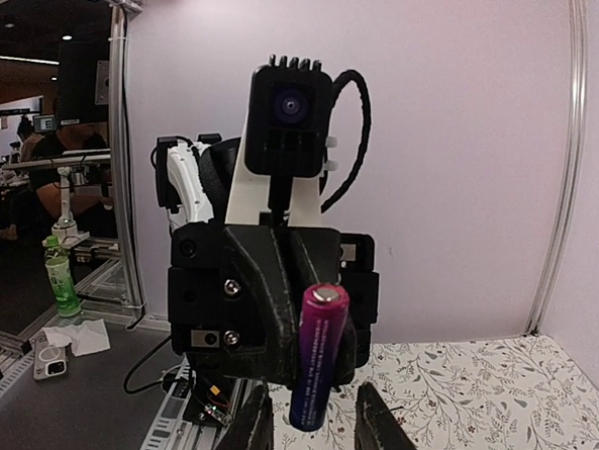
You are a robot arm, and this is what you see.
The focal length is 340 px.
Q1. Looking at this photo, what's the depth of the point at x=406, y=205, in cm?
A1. 69.2 cm

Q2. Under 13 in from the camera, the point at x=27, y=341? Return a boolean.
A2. false

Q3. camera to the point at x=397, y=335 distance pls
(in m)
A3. 0.786 m

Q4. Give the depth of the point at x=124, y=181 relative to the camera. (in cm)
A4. 67.4 cm

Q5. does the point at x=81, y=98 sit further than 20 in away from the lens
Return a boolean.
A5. true

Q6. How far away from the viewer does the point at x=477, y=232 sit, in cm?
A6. 70.1 cm

